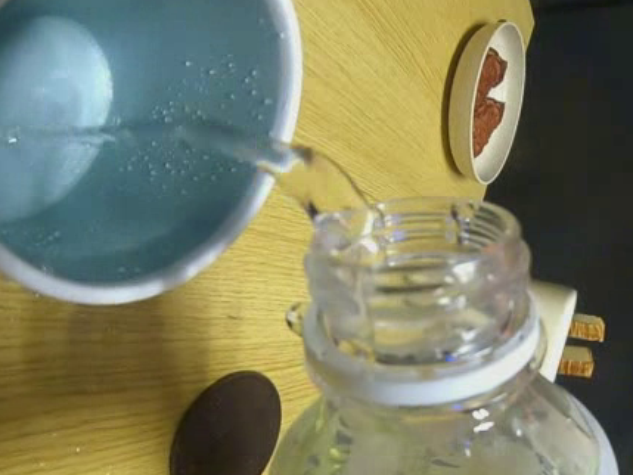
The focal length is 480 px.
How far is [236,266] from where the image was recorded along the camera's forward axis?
29.7 centimetres

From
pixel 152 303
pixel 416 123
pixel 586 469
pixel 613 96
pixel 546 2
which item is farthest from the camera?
pixel 546 2

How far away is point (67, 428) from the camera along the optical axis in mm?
203

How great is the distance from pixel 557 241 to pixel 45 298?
57.9cm

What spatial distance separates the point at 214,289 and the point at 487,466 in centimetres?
23.7

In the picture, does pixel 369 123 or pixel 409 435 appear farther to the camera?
pixel 369 123

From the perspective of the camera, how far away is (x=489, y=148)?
1.813ft

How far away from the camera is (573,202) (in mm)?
576

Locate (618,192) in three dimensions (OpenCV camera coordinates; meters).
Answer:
(0.387, -0.084, 0.547)

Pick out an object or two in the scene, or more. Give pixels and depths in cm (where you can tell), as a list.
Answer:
- dark round coaster (226, 438): 29.9 cm
- white cup (90, 112)

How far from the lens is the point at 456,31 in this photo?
1.462 ft

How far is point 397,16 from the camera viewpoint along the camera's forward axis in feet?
1.165

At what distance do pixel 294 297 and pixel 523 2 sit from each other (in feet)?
1.897

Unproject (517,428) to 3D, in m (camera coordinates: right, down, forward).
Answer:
(0.032, 0.036, 0.068)

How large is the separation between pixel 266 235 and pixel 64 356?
155 millimetres

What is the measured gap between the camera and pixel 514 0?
0.547 metres

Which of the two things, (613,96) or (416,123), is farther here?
(613,96)

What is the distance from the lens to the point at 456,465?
66mm
